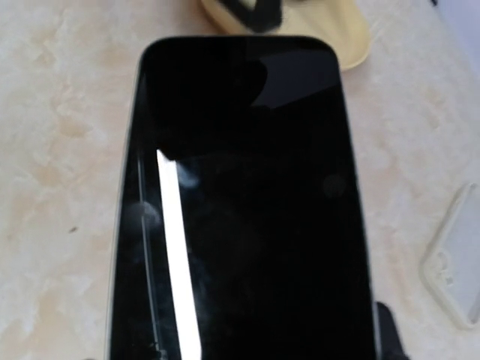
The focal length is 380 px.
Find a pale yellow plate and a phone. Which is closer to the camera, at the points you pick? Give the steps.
Pale yellow plate: at (335, 22), depth ≈ 40.1 cm
Phone: at (242, 255), depth ≈ 10.3 cm
Depths: 10.3 < 40.1
Answer: phone
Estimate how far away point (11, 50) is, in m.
0.237
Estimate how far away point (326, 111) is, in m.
0.120
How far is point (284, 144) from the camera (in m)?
0.116
